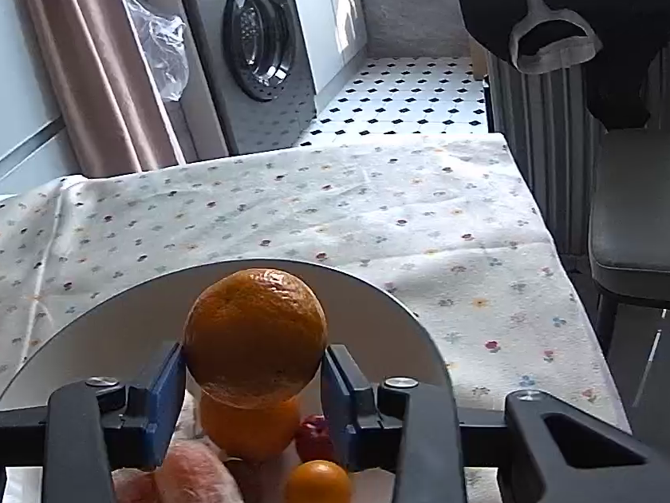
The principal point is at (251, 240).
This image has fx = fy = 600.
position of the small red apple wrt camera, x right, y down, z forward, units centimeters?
(2.0, 9.1, 22.1)

